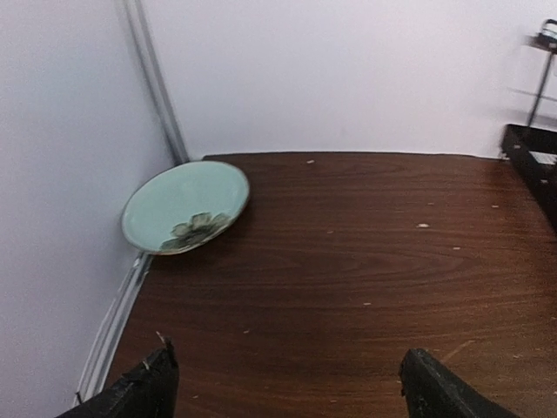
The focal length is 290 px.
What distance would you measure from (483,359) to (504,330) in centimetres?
4.5

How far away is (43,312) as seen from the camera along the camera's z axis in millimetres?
243

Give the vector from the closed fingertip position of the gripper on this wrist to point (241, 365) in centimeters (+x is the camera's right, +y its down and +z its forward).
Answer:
(-4.6, 9.3, 16.7)

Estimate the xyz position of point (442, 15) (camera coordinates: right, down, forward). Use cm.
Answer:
(22.3, -28.9, 31.0)

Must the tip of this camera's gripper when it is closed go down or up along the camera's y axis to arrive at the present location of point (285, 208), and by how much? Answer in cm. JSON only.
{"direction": "up", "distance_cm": 6.5}

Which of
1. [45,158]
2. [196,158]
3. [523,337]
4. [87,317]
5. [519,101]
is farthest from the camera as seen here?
[196,158]

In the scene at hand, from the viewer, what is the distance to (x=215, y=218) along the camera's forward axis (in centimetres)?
39.6

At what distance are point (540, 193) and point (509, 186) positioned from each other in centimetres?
7.3

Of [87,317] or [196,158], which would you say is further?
[196,158]

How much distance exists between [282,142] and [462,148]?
0.33m

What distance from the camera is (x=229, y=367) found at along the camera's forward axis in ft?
0.85

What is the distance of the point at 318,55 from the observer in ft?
1.27

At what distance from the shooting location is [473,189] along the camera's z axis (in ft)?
1.31

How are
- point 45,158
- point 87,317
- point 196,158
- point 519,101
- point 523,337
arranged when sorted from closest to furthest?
1. point 523,337
2. point 45,158
3. point 87,317
4. point 519,101
5. point 196,158

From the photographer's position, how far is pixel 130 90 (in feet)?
1.30

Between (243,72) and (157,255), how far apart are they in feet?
1.00

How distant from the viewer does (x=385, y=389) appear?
22.7cm

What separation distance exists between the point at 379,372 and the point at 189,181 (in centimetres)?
38.6

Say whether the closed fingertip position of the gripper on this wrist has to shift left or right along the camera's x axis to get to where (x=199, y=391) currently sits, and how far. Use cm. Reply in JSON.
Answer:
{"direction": "left", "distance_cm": 8.6}

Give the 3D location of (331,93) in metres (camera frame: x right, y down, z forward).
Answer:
(0.069, -0.194, 0.429)

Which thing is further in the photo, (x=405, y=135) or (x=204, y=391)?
(x=405, y=135)

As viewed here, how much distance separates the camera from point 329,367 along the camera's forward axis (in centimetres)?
25.1

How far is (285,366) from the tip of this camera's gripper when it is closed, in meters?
0.19

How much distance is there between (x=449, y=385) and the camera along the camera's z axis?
0.06 meters

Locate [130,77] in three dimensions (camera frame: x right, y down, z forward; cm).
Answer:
(-25.4, -22.7, 39.0)

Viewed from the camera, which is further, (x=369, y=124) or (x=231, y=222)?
(x=369, y=124)

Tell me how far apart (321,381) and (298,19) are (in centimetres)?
44.8
